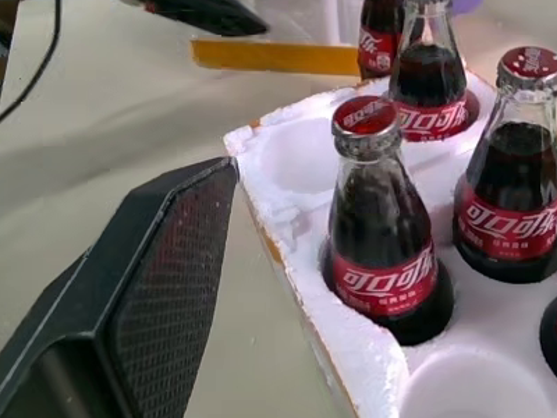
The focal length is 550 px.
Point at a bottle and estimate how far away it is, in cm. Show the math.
Location: (385, 272)
Edge pixels: (329, 239), (425, 208)
Size in pixels = √((425 − 329)² + (239 − 208)²) = 101 px
Physical size ≈ 4.6 cm
Depth = focal length × physical size / size in pixels = 550 × 4.6 / 101 = 25.0 cm
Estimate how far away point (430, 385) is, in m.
0.247
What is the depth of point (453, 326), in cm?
26.7
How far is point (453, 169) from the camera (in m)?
0.320
